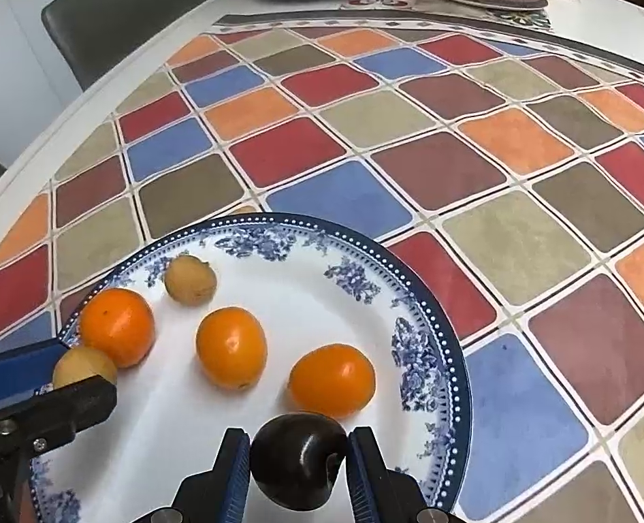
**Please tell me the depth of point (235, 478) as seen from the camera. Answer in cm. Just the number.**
9

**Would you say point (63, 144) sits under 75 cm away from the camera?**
yes

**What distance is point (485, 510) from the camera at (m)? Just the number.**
0.14

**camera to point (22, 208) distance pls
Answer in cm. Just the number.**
32

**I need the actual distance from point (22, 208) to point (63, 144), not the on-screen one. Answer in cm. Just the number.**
10

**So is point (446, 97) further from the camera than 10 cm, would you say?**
yes

